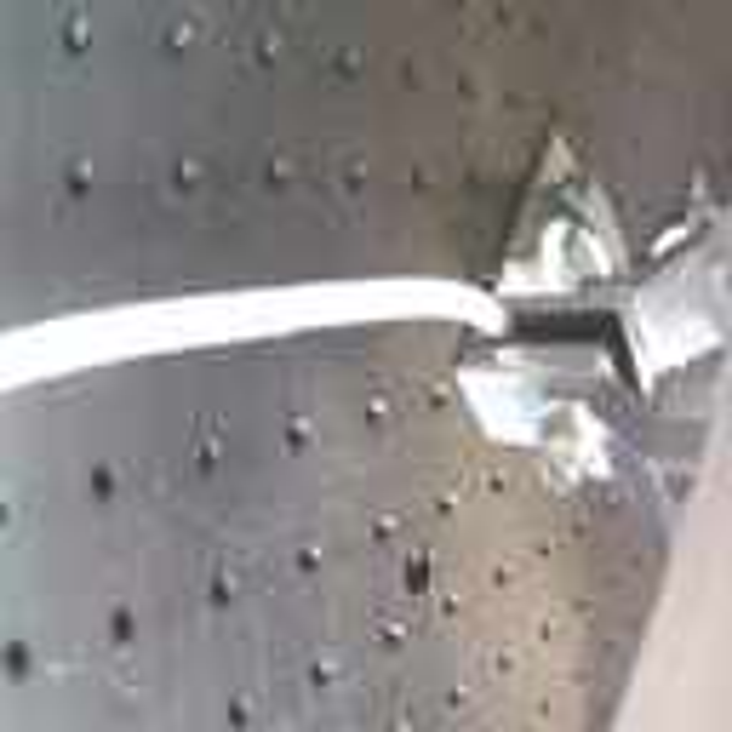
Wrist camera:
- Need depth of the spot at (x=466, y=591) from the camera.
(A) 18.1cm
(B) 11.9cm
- (A)
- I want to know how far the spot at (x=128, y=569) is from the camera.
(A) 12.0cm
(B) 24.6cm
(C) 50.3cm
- (A)
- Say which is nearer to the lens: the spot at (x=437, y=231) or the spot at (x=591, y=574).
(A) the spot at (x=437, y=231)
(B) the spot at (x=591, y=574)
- (A)
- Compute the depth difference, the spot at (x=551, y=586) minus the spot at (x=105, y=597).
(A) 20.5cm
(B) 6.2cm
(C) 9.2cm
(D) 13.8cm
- (C)
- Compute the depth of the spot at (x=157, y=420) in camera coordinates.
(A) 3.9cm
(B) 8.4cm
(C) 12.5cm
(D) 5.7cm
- (C)
